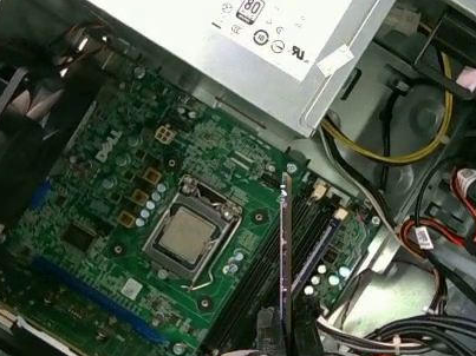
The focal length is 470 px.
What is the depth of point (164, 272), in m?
0.338
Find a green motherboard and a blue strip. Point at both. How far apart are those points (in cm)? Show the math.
Green motherboard: at (136, 257), depth ~ 34.3 cm
Blue strip: at (41, 264), depth ~ 33.2 cm
Gap across the image ~ 6.5 cm
Depth gap = 34.3 - 33.2 = 1.1 cm
Straight-line distance = sqrt(gap across the image**2 + depth gap**2) = sqrt(6.5**2 + 1.1**2) = 6.6 cm
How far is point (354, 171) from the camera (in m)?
0.343
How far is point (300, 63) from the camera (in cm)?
20.1
